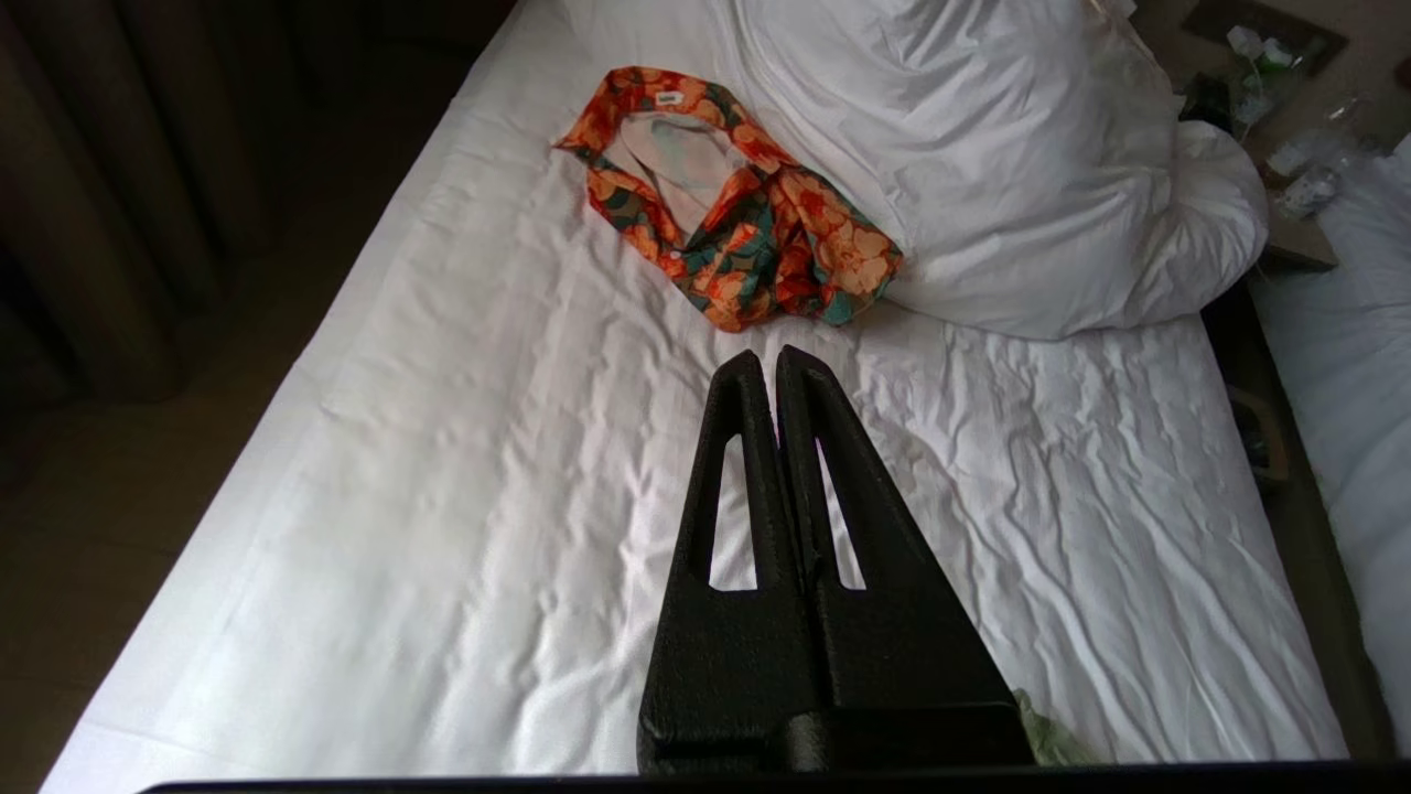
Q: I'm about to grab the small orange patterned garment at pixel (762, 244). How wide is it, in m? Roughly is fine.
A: 0.21 m
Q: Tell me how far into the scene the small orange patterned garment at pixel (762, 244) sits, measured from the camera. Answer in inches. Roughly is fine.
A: 32 in
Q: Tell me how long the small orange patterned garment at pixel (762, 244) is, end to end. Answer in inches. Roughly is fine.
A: 18 in
